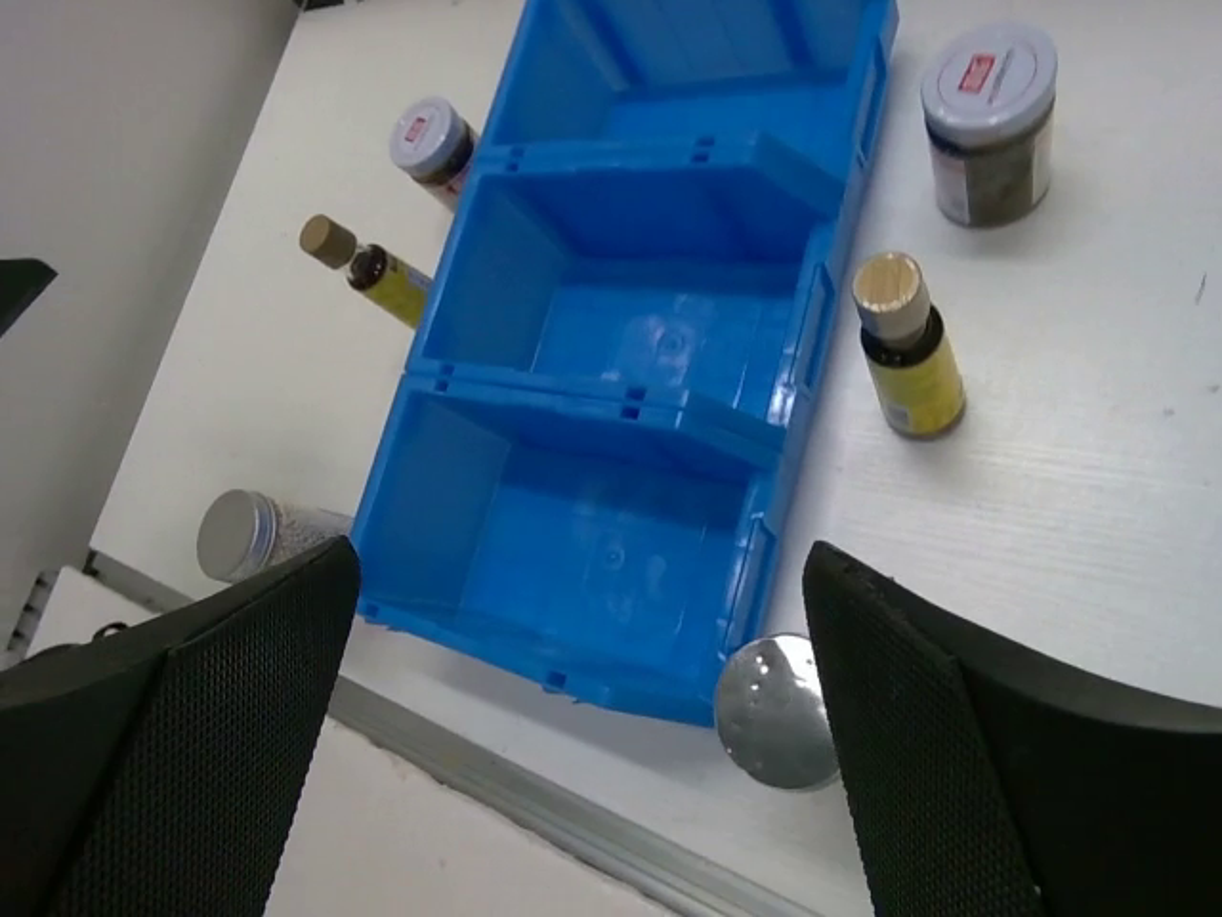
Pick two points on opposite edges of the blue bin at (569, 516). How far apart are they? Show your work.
Real size ~ 25.0 cm
Edge pixels: (437, 279), (819, 371)
Size in the image = sqrt((819 - 437)**2 + (371 - 279)**2) = 393 px
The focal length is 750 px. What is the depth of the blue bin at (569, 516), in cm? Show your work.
Distance = focal length * real size / size in the image = 750 * 25.0 / 393 = 47.7 cm
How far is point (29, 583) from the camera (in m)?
0.81
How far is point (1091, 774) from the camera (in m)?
0.06
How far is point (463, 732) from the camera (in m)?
0.52
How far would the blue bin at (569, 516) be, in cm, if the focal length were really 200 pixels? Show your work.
Distance = focal length * real size / size in the image = 200 * 25.0 / 393 = 12.7 cm
